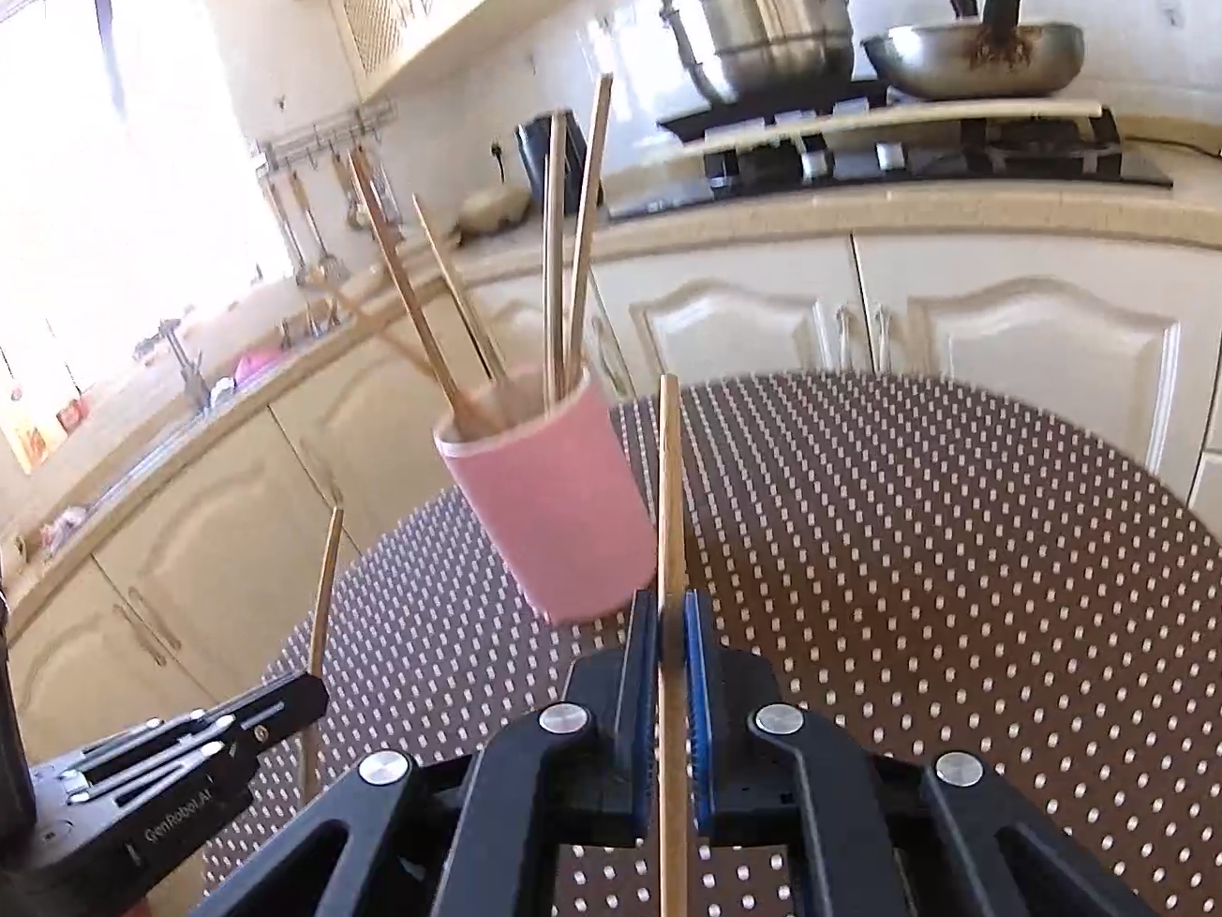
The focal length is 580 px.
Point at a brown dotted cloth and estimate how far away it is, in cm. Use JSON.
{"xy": [946, 566], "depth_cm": 24.7}
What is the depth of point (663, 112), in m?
1.215
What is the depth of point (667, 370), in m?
0.864
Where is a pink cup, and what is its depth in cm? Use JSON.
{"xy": [550, 487], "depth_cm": 24.8}
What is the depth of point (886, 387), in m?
0.390
